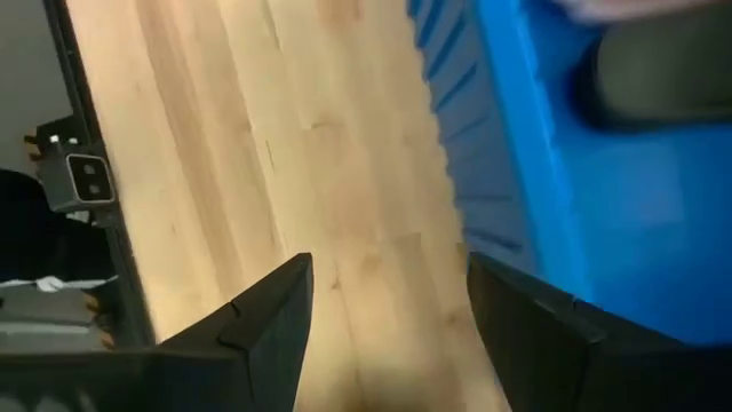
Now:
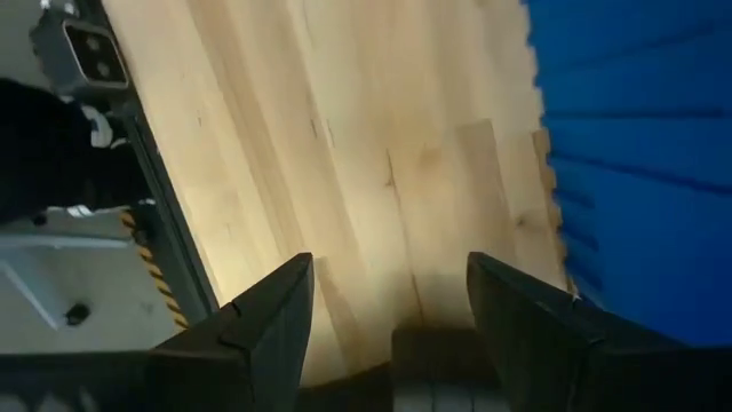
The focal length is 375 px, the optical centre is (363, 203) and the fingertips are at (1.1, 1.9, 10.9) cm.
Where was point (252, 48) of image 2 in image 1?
[223, 172]
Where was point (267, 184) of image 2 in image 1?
[228, 288]
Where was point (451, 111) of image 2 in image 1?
[389, 224]
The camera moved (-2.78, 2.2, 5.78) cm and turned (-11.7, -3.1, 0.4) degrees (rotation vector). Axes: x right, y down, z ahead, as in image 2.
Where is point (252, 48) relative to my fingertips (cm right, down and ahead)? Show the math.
Match in image 1: (223, 172)
Lens distortion: small
Without the rotation = (223, 172) rotated by (11.7, 3.1, -0.4) degrees = (240, 95)
Disparity in y = 95 - 48 = 47 px
Pixels from centre = 95 - 203 = -108 px
Depth = (focal length · move down - pixels from centre · move ahead) / disparity = (375 · 2.2 - (-108) · 5.78) / 47 = (825 - (-624.24)) / 47 = 1449.24 / 47 = 30.8 cm
Right of the camera = (x - centre x) · depth / focal length = (252 - 363) · 30.8 / 375 = -9.1 cm
Down from the camera = (y - centre y) · depth / focal length = (48 - 203) · 30.8 / 375 = -12.7 cm
Offset = (right, down, depth) - fingertips = (-9.1, -12.7, 30.8) - (1.1, 1.9, 10.9) = (-10.2, -14.6, 19.9) cm
Between the fingers? no
